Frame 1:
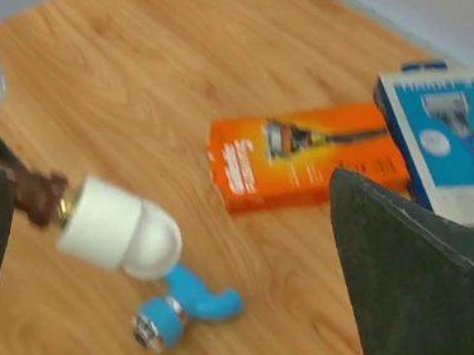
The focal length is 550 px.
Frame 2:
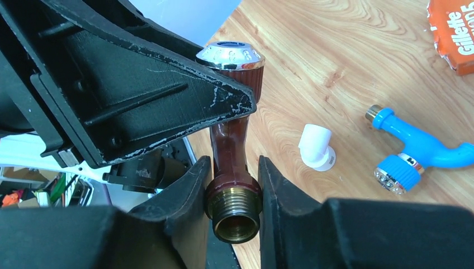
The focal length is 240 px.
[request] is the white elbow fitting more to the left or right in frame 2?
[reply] right
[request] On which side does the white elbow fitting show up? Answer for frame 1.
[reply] left
